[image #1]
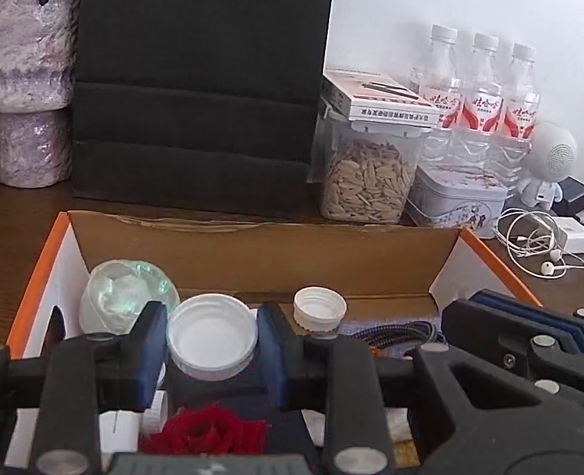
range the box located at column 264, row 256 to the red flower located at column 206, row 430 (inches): 8
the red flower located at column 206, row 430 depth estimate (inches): 9
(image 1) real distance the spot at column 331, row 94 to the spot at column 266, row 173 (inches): 4
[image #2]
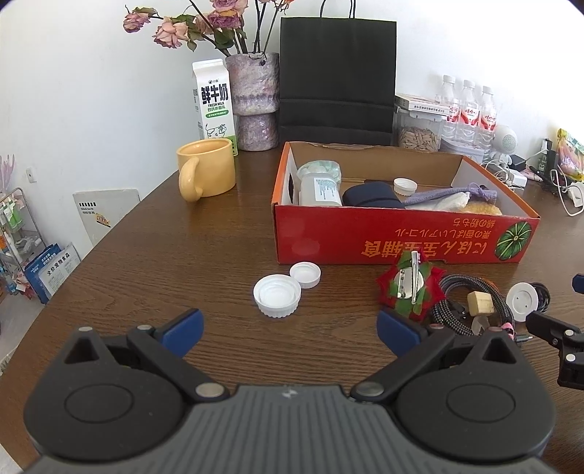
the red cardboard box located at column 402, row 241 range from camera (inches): 10
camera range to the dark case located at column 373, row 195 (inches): 14
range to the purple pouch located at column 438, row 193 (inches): 13
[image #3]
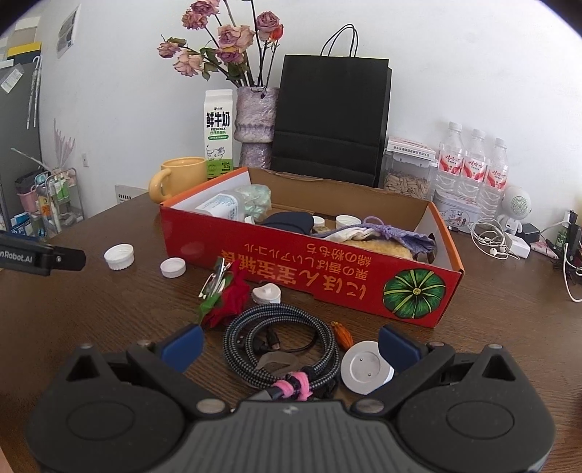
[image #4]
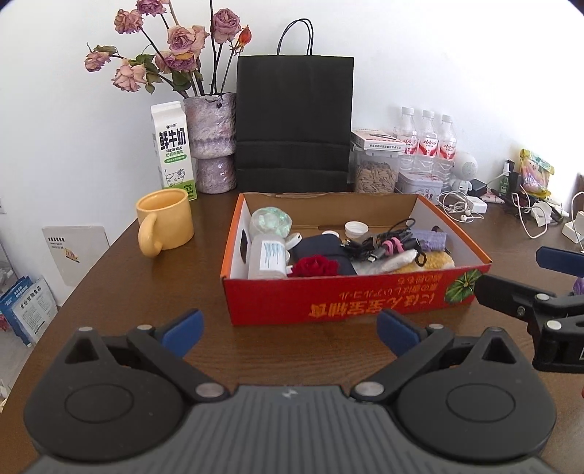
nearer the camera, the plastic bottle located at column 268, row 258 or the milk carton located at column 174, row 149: plastic bottle
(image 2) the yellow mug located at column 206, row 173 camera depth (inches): 16
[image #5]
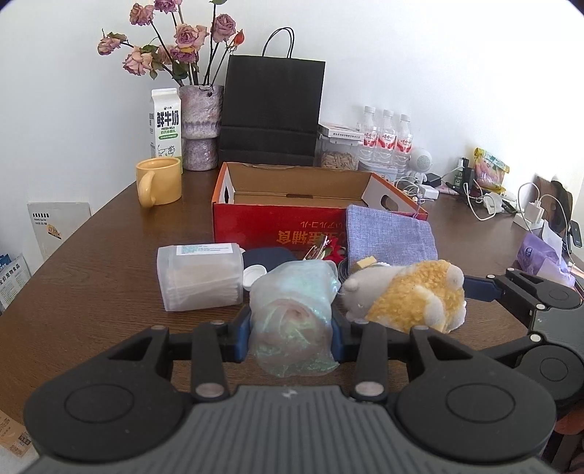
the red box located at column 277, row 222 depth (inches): 14
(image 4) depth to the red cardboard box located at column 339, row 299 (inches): 11
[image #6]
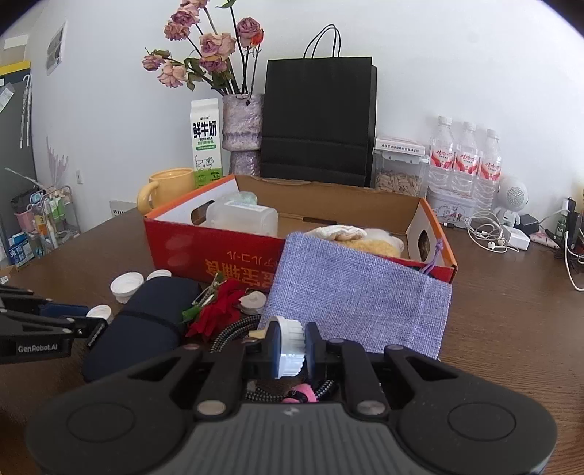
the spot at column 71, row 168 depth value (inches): 48
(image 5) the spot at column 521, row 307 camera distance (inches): 5
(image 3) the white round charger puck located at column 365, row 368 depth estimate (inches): 7
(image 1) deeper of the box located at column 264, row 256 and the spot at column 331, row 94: spot at column 331, row 94
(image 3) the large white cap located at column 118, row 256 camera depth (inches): 11
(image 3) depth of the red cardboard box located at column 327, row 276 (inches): 10
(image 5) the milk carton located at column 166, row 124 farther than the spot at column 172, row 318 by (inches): 13
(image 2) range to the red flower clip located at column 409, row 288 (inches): 8
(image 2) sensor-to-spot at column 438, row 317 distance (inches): 8
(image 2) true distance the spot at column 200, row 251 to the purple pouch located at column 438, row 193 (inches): 12
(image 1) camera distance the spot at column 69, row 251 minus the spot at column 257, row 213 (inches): -9
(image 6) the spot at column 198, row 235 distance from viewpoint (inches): 10
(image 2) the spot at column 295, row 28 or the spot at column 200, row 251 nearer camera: spot at column 200, row 251
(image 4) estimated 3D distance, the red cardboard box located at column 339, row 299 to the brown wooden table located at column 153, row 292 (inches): 10
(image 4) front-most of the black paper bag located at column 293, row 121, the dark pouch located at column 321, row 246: dark pouch
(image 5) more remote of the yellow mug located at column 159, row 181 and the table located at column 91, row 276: yellow mug
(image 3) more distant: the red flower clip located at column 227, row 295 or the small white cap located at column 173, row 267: small white cap
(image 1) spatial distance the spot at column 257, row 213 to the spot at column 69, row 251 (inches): 10
